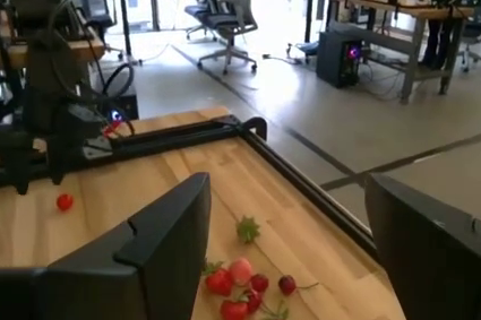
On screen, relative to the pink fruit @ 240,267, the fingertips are higher.
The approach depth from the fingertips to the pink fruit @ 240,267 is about 283 mm.
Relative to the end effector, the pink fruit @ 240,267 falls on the left.
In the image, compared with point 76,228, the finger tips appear higher.
